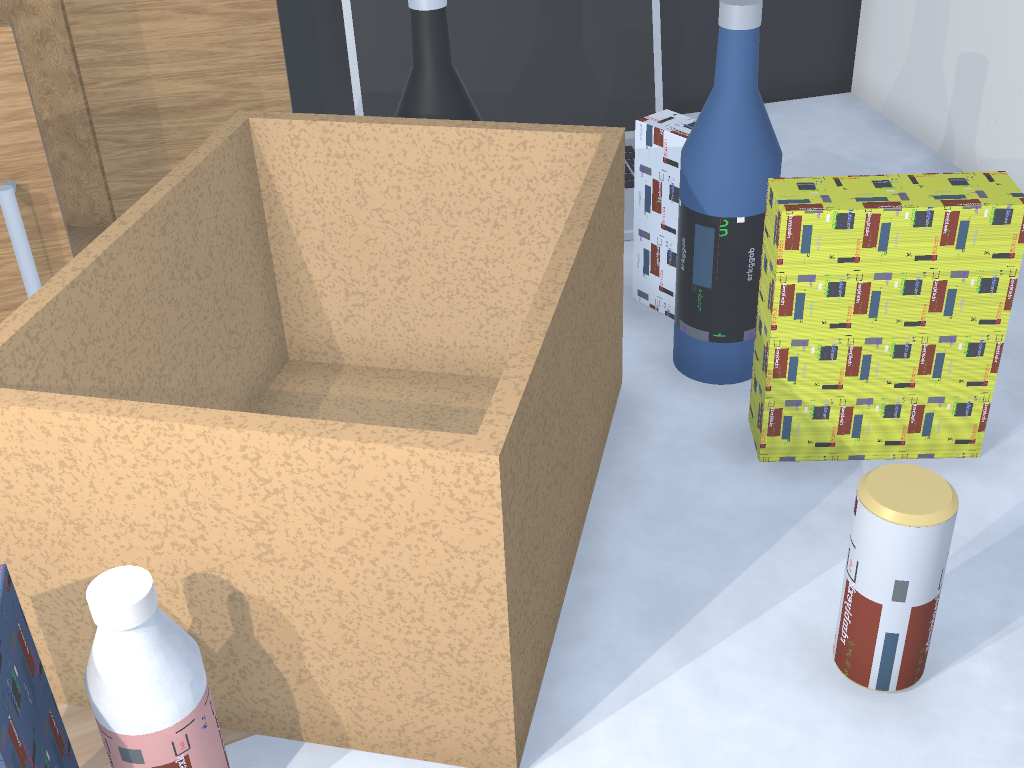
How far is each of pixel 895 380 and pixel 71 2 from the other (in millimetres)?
824

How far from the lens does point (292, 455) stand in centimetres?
57.2

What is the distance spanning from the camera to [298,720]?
2.237ft

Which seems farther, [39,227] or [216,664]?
[39,227]

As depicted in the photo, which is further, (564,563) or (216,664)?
(564,563)

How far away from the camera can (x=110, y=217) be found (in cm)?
125.5

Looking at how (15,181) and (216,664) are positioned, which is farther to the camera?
(15,181)

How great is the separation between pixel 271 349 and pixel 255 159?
15.8cm

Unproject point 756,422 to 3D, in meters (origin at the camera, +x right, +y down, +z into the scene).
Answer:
(0.183, 0.029, 0.903)

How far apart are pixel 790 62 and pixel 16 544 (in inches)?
45.01

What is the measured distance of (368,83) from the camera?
4.374ft

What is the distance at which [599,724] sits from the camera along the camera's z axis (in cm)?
69.6

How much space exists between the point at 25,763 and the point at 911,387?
24.33 inches

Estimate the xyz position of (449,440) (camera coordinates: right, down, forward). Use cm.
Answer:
(-2.9, 2.6, 55.6)

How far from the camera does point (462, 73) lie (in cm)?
134.5

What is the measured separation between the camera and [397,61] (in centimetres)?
133.0

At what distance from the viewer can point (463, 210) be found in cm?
91.9
